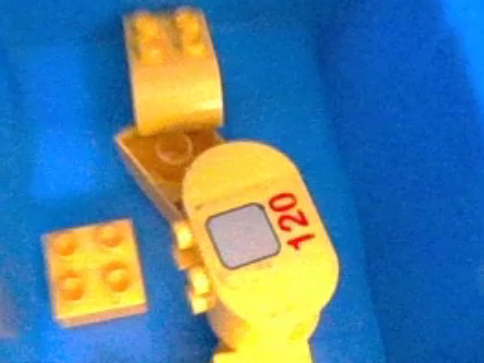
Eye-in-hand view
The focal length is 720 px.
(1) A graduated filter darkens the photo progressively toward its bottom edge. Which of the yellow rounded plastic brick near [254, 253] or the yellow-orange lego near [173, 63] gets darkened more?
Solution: the yellow rounded plastic brick
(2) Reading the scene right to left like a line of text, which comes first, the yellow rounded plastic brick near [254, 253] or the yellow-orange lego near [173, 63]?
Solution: the yellow rounded plastic brick
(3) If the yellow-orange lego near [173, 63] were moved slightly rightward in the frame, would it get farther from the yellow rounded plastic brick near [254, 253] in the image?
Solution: no
